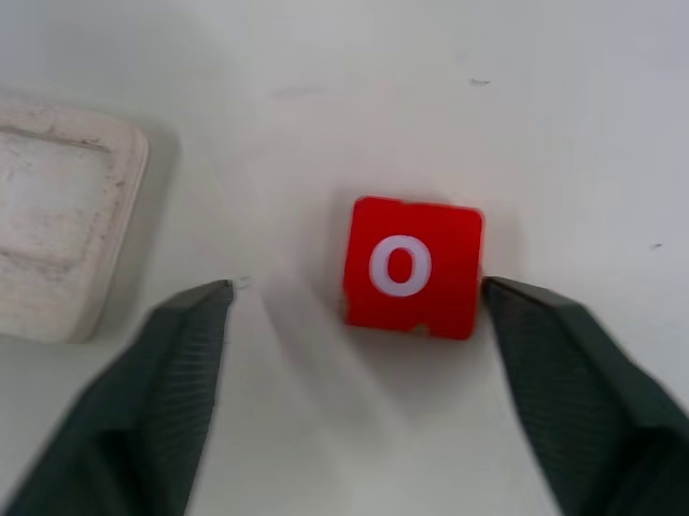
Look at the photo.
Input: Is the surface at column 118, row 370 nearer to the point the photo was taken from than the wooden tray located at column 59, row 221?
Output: yes
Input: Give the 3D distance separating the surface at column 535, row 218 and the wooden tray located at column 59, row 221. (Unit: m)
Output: 0.125
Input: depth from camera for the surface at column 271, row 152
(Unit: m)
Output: 0.118
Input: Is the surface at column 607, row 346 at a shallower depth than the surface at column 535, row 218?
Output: yes
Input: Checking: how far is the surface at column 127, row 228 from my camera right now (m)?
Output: 0.113
